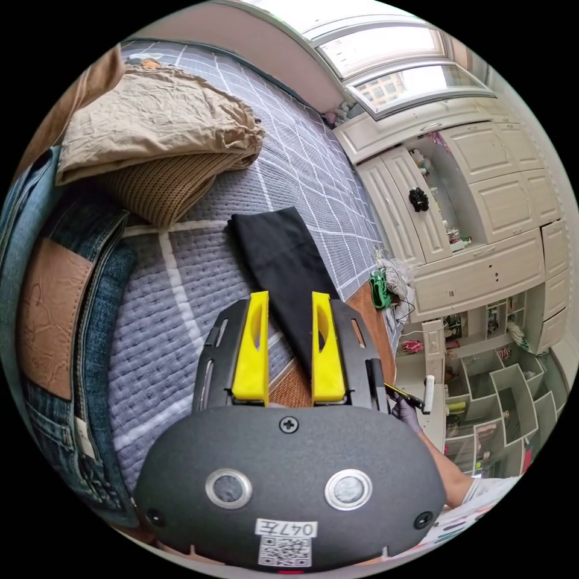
What's the depth to the spot at <332, 161>?
around 52.8 inches
Camera-to-spot at <263, 245> range?
around 15.5 inches
How far is the spot at <263, 245> located from the spot at <250, 226>?
around 2.1 inches
Please tell me the depth of the spot at <250, 226> as seen from the camera.
around 14.8 inches
What's the camera depth reading for the spot at <414, 376>?
around 100.8 inches
How far is the spot at <293, 147> away from the spot at <441, 277>?
around 89.4 inches
The spot at <293, 147> further away than the spot at <181, 342>? Answer yes or no.
yes
